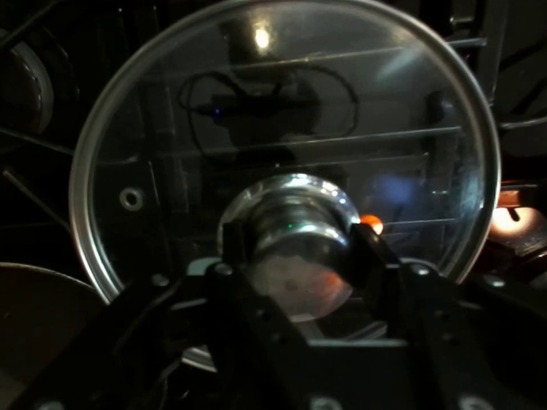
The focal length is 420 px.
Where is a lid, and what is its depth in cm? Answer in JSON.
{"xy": [314, 87], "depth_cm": 17.5}
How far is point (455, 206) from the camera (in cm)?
19.3
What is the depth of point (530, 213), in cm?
32.6
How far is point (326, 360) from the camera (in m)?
0.09
